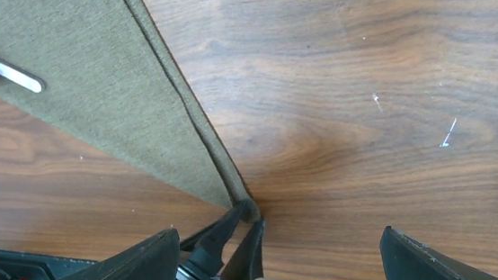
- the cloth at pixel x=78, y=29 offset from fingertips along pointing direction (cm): 21.9
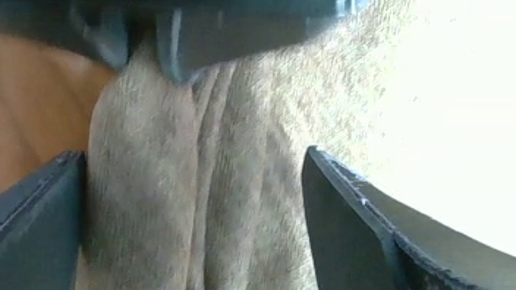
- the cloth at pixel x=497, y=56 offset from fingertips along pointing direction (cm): 3.9
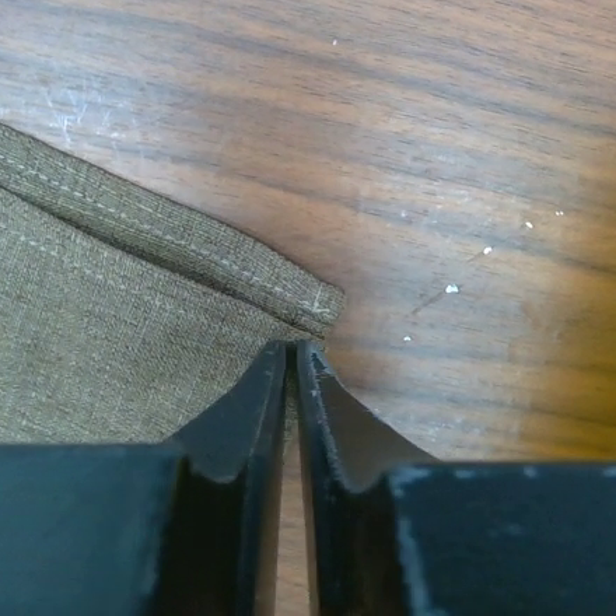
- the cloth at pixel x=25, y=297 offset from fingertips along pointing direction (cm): 1.3
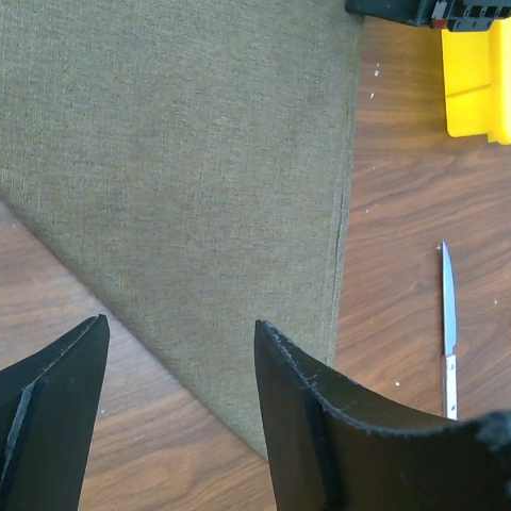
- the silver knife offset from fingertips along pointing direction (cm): 18.3
